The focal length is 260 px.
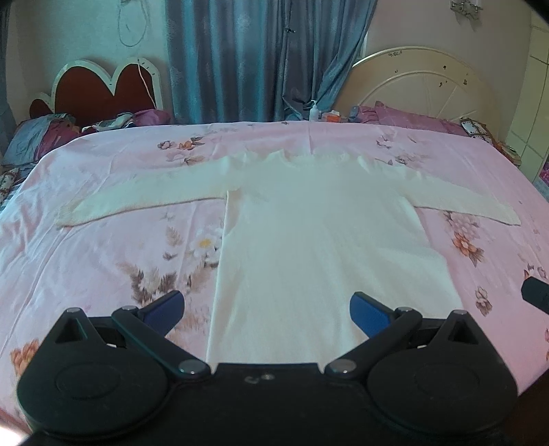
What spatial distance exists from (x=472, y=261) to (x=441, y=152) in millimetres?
477

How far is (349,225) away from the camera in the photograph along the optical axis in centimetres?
41.9

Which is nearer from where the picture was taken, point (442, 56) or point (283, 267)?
point (283, 267)

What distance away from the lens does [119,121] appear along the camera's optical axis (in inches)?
56.20

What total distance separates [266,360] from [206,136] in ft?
1.911

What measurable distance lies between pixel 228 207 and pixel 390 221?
292 mm

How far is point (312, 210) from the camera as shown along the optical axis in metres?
0.446

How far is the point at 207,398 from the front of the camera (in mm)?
49

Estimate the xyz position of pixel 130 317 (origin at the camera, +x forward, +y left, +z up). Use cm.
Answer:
(8.4, 5.3, -3.2)

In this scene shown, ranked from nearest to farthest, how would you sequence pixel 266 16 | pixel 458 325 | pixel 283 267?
1. pixel 458 325
2. pixel 283 267
3. pixel 266 16

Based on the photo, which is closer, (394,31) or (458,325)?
(458,325)

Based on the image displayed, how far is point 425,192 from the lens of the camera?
19.75 inches

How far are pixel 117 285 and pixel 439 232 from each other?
559 mm

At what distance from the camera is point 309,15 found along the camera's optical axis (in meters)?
1.195

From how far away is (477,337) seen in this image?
67mm

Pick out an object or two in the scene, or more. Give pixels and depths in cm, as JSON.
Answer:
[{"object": "cream long-sleeved knit sweater", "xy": [319, 240], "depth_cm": 39.4}, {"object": "pink floral bed sheet", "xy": [103, 261], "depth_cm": 35.0}, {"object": "small bottle", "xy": [314, 112], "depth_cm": 156.1}]

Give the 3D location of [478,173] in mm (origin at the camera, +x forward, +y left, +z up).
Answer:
(590, -661, 187)

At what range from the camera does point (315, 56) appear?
4.598ft
